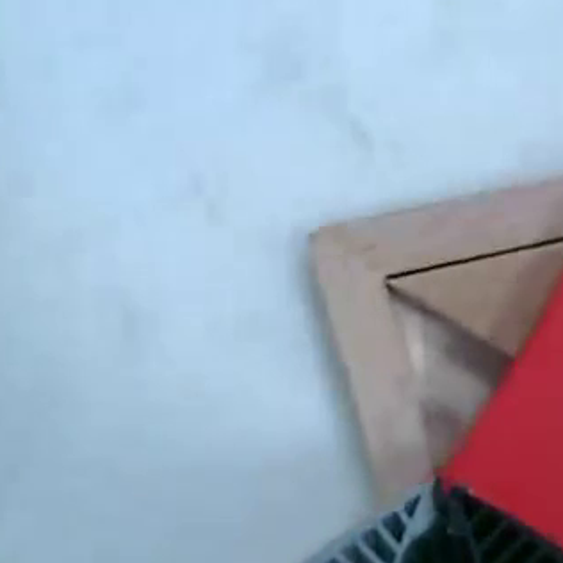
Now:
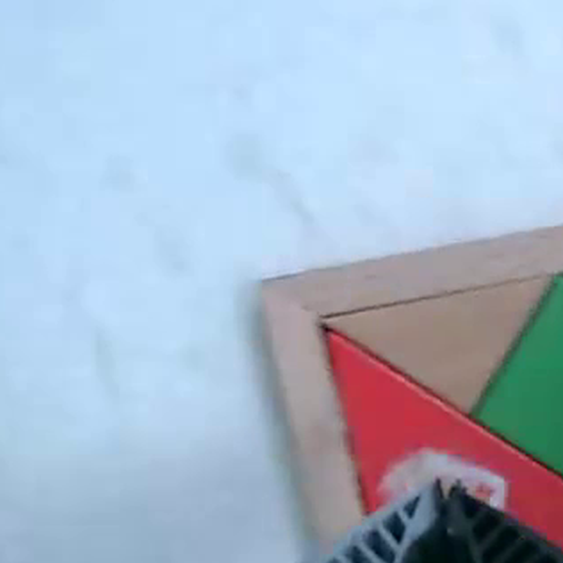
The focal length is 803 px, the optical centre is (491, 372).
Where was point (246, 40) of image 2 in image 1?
out of view
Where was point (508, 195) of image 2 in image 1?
out of view
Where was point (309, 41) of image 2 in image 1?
out of view
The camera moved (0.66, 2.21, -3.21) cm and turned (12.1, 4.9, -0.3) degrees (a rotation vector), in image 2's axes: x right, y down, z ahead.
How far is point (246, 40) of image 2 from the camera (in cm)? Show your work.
In image 1: out of view, so can't triangulate
Estimated depth ≈ 17.1 cm
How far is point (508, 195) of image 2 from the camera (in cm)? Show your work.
In image 1: out of view, so can't triangulate
Estimated depth ≈ 17.4 cm
